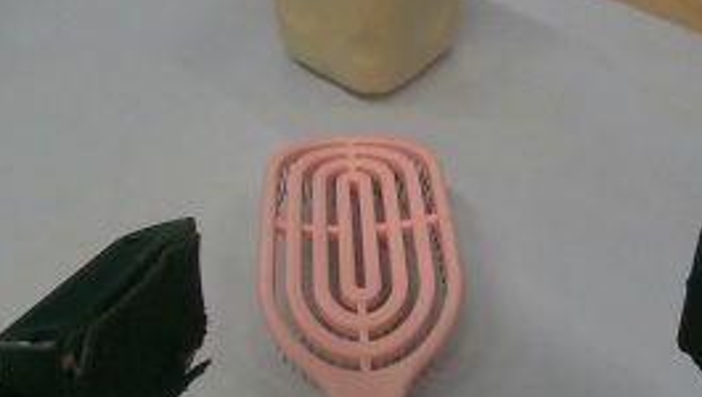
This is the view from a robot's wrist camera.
depth reading for the spot at (x=621, y=133)	29cm.
estimated 3D distance, the spot at (x=46, y=239) to the spot at (x=472, y=14)	27cm.
sensor-to-spot at (x=637, y=355) distance	21cm.
the spot at (x=674, y=96) depth value	31cm.
range the spot at (x=674, y=96) to the spot at (x=621, y=133)	5cm.
front-most of the spot at (x=46, y=239), the spot at (x=472, y=14)	The spot at (x=46, y=239).
